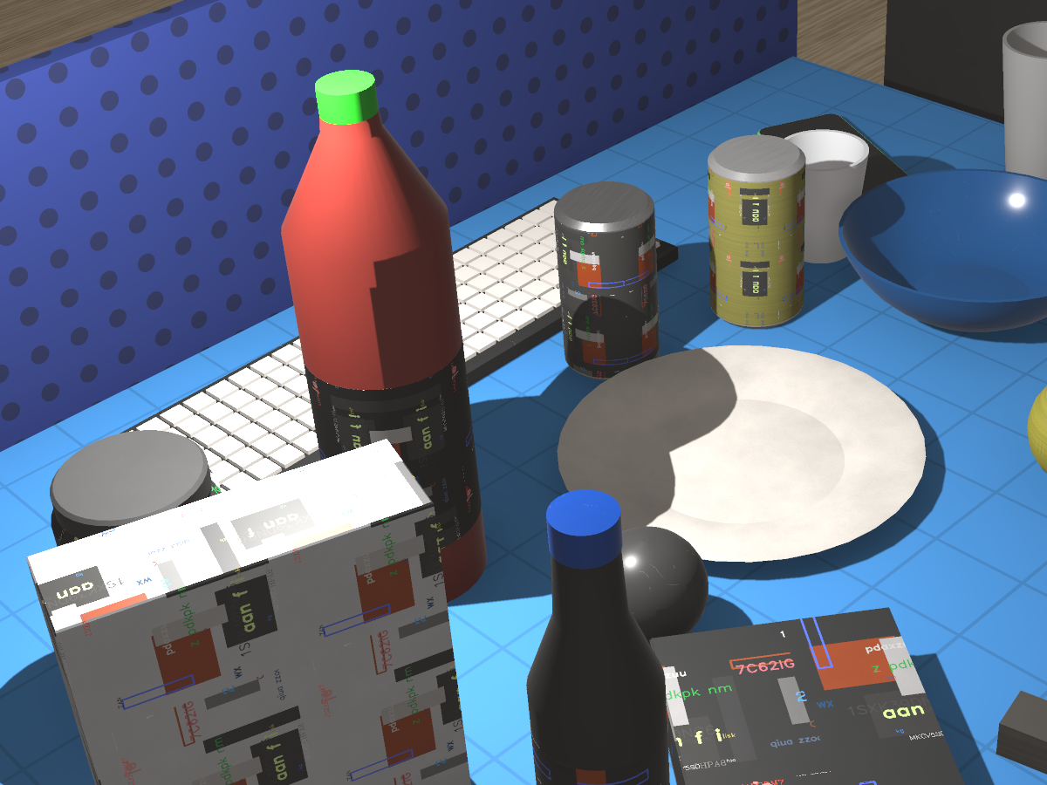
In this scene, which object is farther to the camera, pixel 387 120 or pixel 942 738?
pixel 387 120

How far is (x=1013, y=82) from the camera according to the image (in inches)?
52.37

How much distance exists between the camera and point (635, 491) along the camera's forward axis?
1.080 metres

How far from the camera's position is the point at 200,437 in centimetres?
114.6

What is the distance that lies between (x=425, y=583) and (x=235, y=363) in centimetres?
48.6

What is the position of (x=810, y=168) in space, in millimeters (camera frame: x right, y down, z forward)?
(215, -167, 1313)

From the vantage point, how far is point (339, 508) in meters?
0.783

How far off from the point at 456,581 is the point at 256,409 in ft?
0.752

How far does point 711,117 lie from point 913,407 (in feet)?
1.510

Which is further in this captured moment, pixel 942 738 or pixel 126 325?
pixel 126 325

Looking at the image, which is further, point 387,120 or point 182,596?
point 387,120

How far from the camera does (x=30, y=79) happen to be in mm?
1097

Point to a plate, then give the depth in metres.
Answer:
(746, 450), 1.111 metres

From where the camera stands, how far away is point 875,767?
0.846 meters

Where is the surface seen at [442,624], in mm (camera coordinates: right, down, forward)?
(-38, 109, 820)

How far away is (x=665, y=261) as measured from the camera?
4.292 feet

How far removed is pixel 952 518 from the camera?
1046 mm

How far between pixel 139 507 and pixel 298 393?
31.2 cm

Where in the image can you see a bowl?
(954, 247)
